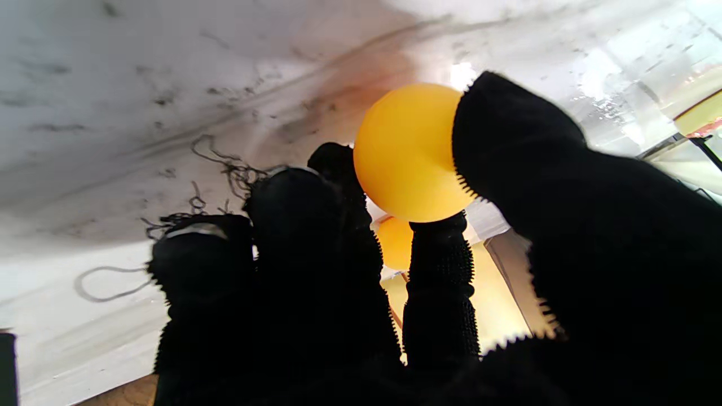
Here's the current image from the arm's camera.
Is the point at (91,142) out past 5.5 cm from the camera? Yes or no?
yes

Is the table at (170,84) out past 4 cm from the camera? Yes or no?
yes

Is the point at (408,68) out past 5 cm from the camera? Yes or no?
yes

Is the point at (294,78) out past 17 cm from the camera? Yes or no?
no

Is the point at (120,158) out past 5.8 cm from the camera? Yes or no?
yes

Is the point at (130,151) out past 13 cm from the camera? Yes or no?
no

